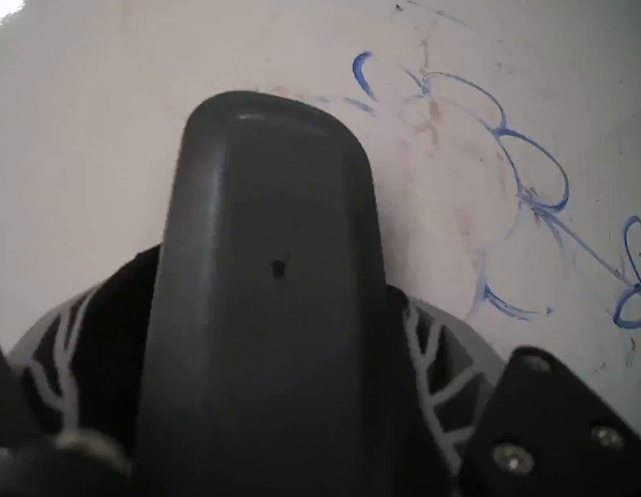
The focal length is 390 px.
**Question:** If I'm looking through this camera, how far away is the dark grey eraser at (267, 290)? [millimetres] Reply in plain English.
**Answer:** The z-distance from the camera to the dark grey eraser at (267, 290) is 87 millimetres.

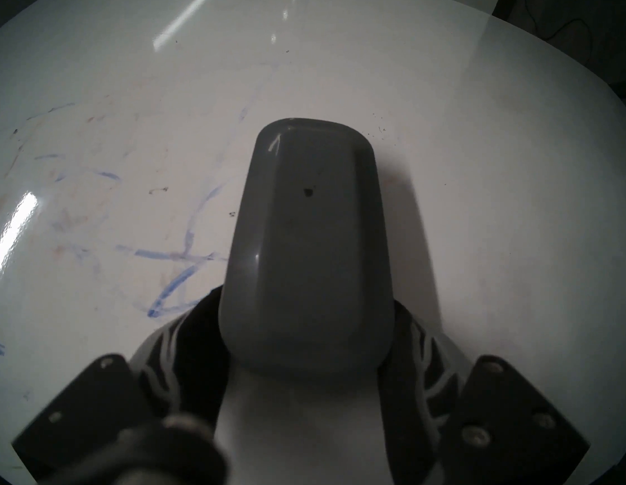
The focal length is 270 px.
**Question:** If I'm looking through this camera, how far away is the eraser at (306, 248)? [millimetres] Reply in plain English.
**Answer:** The z-distance from the camera to the eraser at (306, 248) is 96 millimetres.

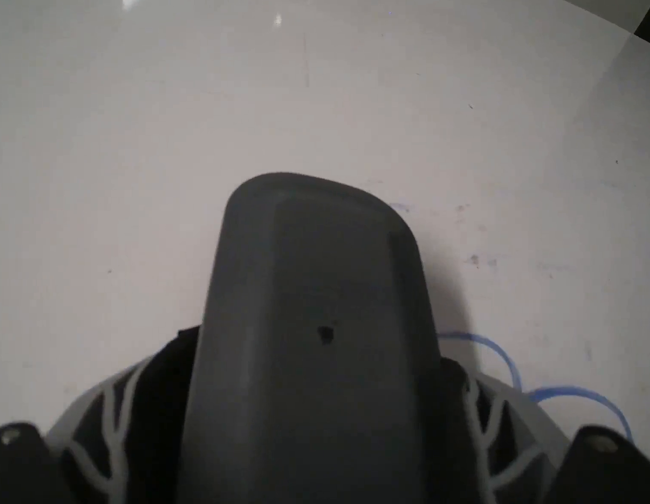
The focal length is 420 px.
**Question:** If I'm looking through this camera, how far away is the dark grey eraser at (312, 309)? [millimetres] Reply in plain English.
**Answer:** The z-distance from the camera to the dark grey eraser at (312, 309) is 89 millimetres.

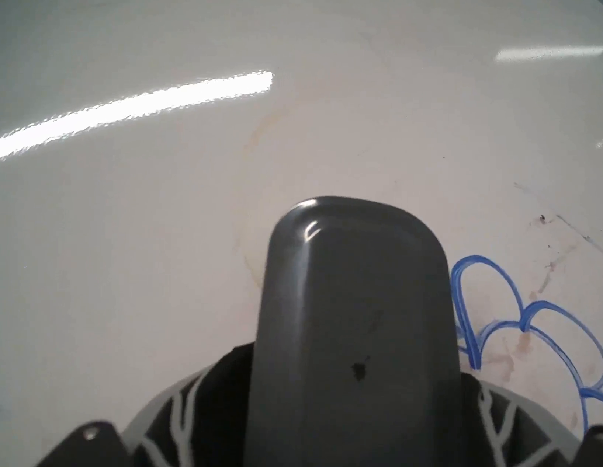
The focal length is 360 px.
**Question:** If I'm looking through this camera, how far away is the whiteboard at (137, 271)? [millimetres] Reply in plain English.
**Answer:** The z-distance from the camera to the whiteboard at (137, 271) is 121 millimetres.

